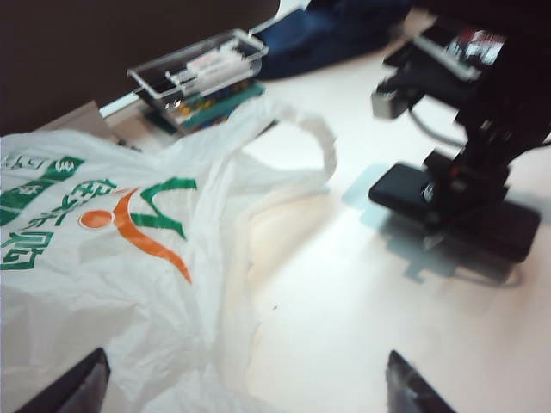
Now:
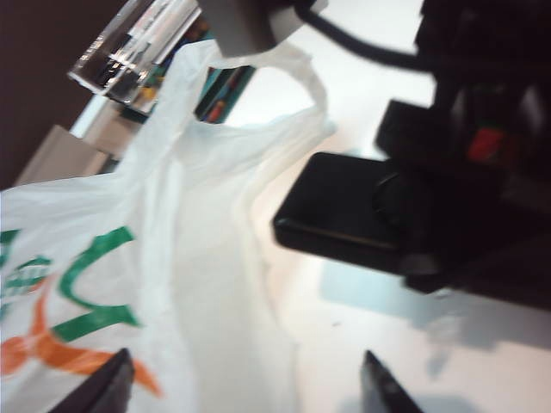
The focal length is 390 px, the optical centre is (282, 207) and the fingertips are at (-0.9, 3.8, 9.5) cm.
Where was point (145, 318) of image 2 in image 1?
[190, 236]
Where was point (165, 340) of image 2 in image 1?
[202, 253]
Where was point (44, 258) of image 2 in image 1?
[110, 182]
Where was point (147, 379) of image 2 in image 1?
[184, 270]
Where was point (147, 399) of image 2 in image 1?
[182, 280]
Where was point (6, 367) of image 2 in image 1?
[94, 224]
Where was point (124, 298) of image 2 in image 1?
[181, 219]
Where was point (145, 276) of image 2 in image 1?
[197, 213]
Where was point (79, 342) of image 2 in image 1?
[144, 229]
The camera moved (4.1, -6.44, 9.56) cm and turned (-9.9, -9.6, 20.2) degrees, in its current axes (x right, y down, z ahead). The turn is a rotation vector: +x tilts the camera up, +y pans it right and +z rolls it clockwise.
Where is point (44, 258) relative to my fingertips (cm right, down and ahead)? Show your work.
Match in image 1: (110, 182)
Lens distortion: small
With the camera's turn undone = (110, 182) rotated by (9.9, 9.6, -20.2) degrees = (171, 166)
Shift in x = 171 - 44 = 127 px
Pixels from centre = 171 - 282 = -111 px
Depth = (focal length × move right - pixels from centre × move ahead) / shift = (390 × 4.1 - (-111) × 9.56) / 127 = (1599 - (-1061.16)) / 127 = 2660.16 / 127 = 20.9 cm
Right of the camera = (x - centre x) × depth / focal length = (44 - 282) × 20.9 / 390 = -12.8 cm
Down from the camera = (y - centre y) × depth / focal length = (258 - 207) × 20.9 / 390 = 2.7 cm
From the fingertips = (right, down, depth) - fingertips = (-12.8, 2.7, 20.9) - (-0.9, 3.8, 9.5) = (-11.9, -1.1, 11.4) cm
If I closed now, would that point be between the fingertips? no
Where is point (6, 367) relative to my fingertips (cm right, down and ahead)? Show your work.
Match in image 1: (94, 224)
Lens distortion: small
With the camera's turn undone = (94, 224) rotated by (9.9, 9.6, -20.2) degrees = (173, 208)
Shift in x = 173 - 6 = 167 px
Pixels from centre = 173 - 282 = -109 px
Depth = (focal length × move right - pixels from centre × move ahead) / shift = (390 × 4.1 - (-109) × 9.56) / 167 = (1599 - (-1042.04)) / 167 = 2641.04 / 167 = 15.8 cm
Right of the camera = (x - centre x) × depth / focal length = (6 - 282) × 15.8 / 390 = -11.2 cm
Down from the camera = (y - centre y) × depth / focal length = (367 - 207) × 15.8 / 390 = 6.5 cm
From the fingertips = (right, down, depth) - fingertips = (-11.2, 6.5, 15.8) - (-0.9, 3.8, 9.5) = (-10.3, 2.7, 6.3) cm
If I closed now, would that point be between the fingertips? no
